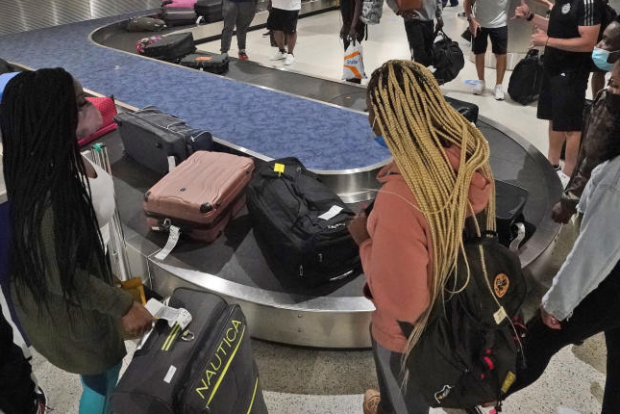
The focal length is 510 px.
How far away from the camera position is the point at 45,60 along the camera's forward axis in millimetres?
7589

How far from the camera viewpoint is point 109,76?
6.52 m

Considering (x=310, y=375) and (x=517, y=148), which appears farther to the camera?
(x=517, y=148)

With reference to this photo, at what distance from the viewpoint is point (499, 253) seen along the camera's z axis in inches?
59.1

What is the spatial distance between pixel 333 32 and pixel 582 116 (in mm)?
7536

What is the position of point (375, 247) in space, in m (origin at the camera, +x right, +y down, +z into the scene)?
(0.19, 0.11, 1.43)

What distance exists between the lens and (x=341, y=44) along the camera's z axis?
9.51 m

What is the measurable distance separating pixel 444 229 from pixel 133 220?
2.86m

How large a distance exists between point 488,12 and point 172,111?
3869 millimetres

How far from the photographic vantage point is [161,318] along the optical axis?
74.2 inches

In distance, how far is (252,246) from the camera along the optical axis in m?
3.37

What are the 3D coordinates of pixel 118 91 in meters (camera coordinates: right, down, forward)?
(-2.12, -1.30, 5.92)

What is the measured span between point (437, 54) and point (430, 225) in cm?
499

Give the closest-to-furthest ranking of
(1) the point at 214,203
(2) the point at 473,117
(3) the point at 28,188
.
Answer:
(3) the point at 28,188 → (1) the point at 214,203 → (2) the point at 473,117

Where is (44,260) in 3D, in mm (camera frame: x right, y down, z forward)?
(-795, 156, 1662)

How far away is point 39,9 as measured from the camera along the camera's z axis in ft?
33.8

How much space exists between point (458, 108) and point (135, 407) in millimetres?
3570

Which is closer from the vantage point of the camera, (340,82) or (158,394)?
(158,394)

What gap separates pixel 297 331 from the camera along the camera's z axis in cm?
285

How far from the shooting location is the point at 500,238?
310cm

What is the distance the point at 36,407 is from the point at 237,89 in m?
4.53

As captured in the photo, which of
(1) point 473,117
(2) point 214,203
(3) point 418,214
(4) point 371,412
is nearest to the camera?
(3) point 418,214

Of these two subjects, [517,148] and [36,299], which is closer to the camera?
[36,299]
